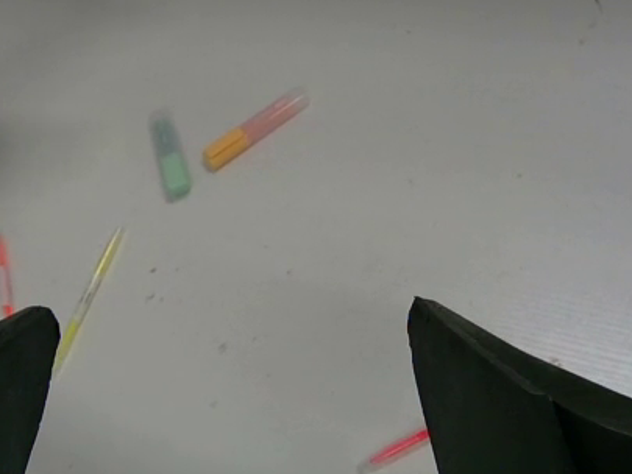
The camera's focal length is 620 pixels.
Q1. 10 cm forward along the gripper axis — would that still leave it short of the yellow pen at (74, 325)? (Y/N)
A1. Y

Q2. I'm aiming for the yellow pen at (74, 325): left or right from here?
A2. Left!

